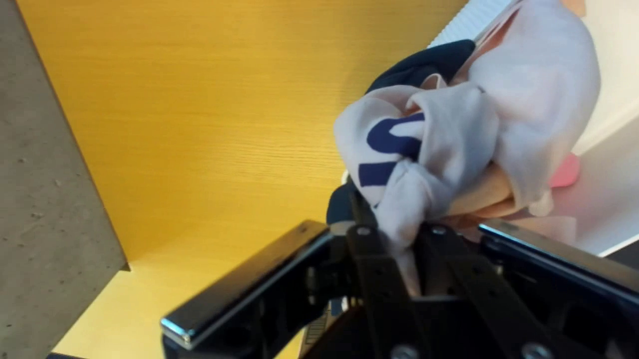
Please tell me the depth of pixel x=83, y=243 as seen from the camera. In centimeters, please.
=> Approx. 72.7 centimeters
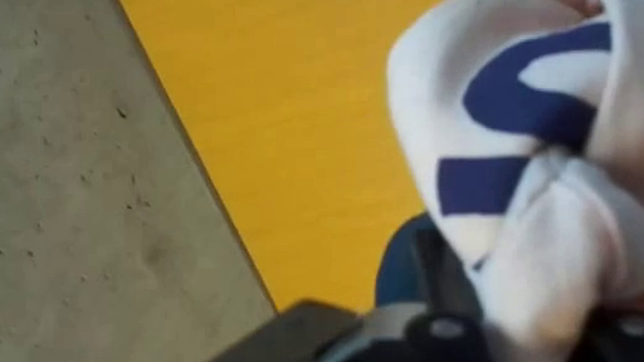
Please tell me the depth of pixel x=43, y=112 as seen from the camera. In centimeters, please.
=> Approx. 60.1 centimeters
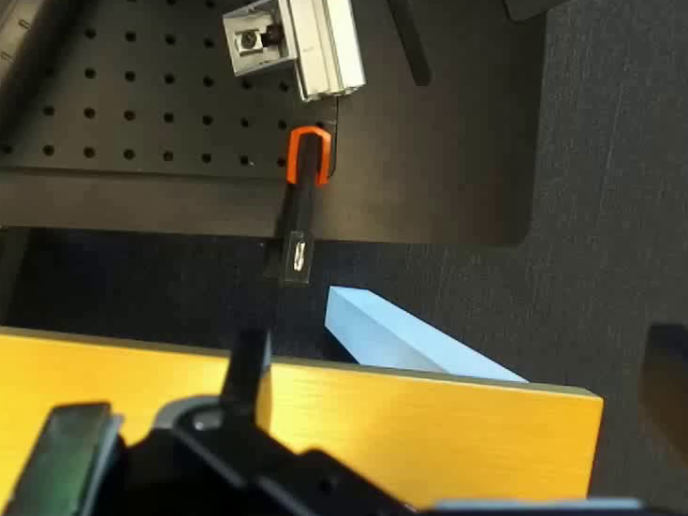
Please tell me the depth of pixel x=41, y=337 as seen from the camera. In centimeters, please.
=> Approx. 47.5 centimeters
